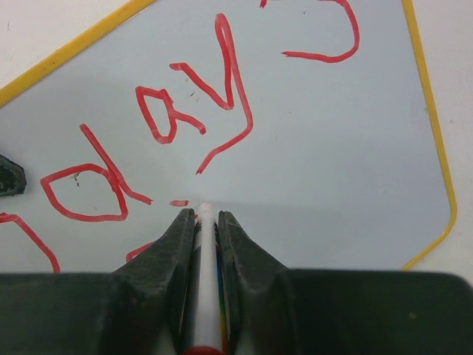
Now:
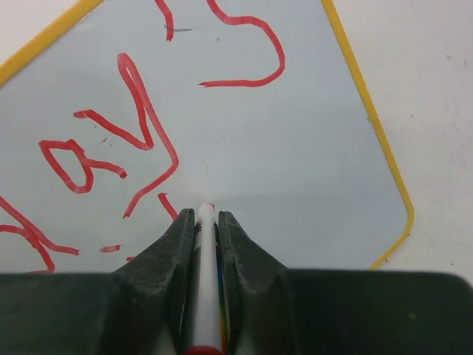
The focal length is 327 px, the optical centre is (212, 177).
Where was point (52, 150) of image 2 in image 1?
[145, 97]
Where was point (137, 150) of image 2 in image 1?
[219, 109]
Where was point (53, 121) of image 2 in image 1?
[151, 69]
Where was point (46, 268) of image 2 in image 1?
[119, 214]
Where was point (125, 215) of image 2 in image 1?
[197, 171]
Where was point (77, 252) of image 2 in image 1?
[150, 202]
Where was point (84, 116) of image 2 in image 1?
[178, 68]
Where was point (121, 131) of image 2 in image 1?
[208, 88]
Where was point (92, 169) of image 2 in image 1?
[177, 121]
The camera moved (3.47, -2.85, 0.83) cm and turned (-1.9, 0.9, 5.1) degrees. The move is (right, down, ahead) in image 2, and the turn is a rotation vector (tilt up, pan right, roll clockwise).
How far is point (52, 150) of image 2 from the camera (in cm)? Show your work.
Same point in image 1: (145, 97)
Lens distortion: small
Corrected for the turn = (145, 97) rotated by (1.9, -0.9, -5.1) degrees = (132, 92)
Parallax in x = 132 - 52 = 80 px
Pixels from centre = 132 - 212 = -80 px
Depth = (focal length * move right - pixels from centre * move ahead) / parallax = (327 * 3.47 - (-80) * 0.83) / 80 = (1134.69 - (-66.4)) / 80 = 1201.09 / 80 = 15.0 cm
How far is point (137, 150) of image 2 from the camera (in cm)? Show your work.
Same point in image 1: (219, 109)
Lens distortion: small
Corrected for the turn = (219, 109) rotated by (1.9, -0.9, -5.1) degrees = (207, 97)
Parallax in x = 207 - 137 = 70 px
Pixels from centre = 207 - 212 = -5 px
Depth = (focal length * move right - pixels from centre * move ahead) / parallax = (327 * 3.47 - (-5) * 0.83) / 70 = (1134.69 - (-4.15)) / 70 = 1138.84 / 70 = 16.3 cm
